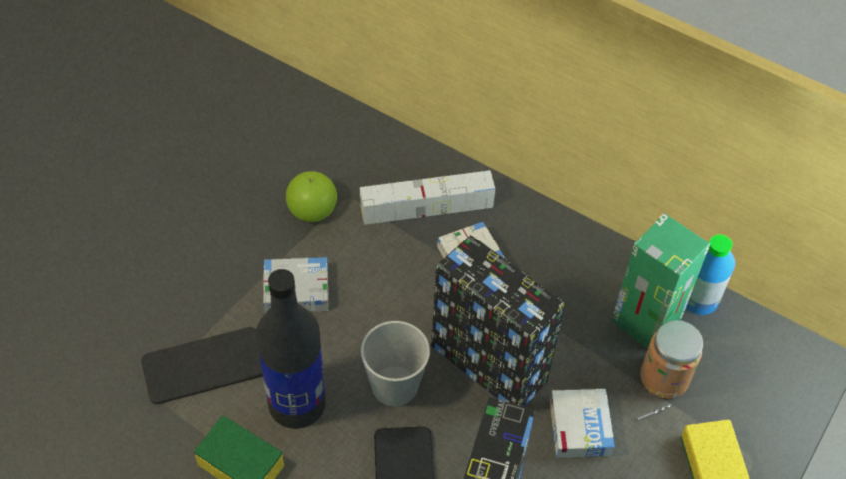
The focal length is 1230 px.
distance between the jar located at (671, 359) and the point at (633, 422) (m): 0.12
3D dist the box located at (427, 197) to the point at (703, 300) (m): 0.42
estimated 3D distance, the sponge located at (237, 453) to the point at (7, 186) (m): 0.59
